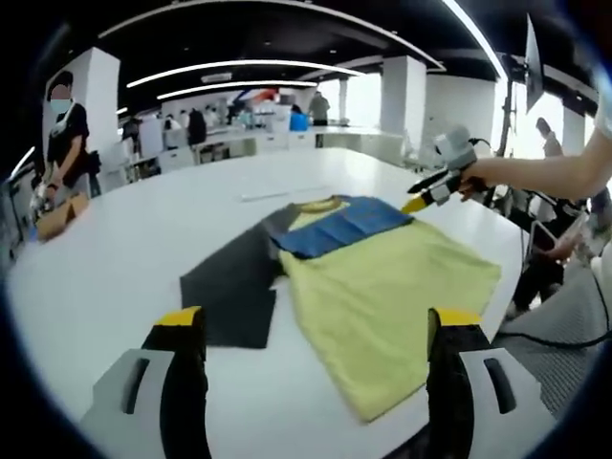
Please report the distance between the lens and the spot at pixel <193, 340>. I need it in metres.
Roughly 0.069 metres from the viewpoint.
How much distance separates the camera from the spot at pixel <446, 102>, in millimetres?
I'd estimate 3346 millimetres.
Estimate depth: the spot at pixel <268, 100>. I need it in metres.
The camera is 5.081 metres from the spot at pixel <268, 100>.
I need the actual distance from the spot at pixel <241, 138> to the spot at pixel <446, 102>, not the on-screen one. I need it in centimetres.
The distance is about 449.3 centimetres.
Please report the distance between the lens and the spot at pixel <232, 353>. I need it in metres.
Estimated at 0.182 metres.
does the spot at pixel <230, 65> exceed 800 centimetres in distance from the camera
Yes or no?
no
